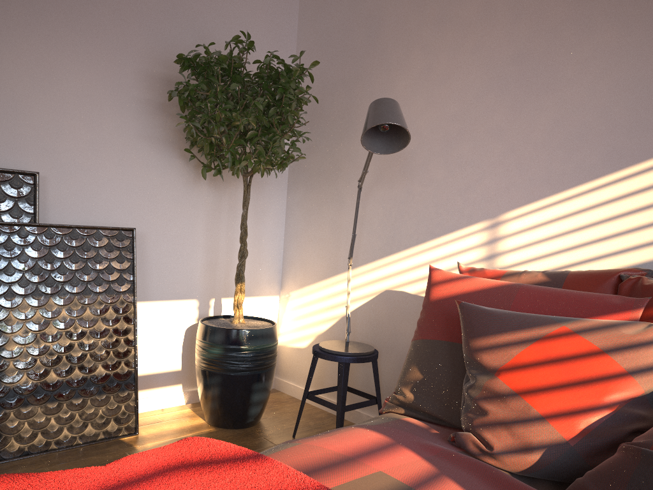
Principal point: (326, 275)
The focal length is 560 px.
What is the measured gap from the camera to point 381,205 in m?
3.03

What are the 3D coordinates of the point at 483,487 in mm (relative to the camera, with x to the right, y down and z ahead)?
(361, 485, 1297)

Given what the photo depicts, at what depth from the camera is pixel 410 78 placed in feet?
9.41

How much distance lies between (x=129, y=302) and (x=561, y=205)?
2.03m

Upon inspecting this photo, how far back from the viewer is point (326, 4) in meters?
3.32

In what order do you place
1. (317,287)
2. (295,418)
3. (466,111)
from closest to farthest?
(466,111), (295,418), (317,287)

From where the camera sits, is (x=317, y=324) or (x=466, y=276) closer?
(x=466, y=276)

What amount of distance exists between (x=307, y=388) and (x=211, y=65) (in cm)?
161

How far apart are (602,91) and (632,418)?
1.34m

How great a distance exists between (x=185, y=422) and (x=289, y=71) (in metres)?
1.88

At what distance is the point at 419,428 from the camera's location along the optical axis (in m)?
1.64

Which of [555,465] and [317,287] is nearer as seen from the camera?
[555,465]

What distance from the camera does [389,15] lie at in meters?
2.97

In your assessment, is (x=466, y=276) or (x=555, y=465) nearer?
(x=555, y=465)

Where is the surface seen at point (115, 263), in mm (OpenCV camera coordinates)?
(-1021, -59, 2735)

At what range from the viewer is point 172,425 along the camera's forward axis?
2.94 metres

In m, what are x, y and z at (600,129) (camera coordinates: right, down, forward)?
(1.06, -0.57, 2.19)

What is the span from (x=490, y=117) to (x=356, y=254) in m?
1.03

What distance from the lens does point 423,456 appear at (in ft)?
4.62

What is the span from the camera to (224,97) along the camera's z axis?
278 cm

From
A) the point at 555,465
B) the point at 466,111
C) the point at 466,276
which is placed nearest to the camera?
the point at 555,465

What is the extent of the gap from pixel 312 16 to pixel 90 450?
270 centimetres

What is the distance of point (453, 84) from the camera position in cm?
268
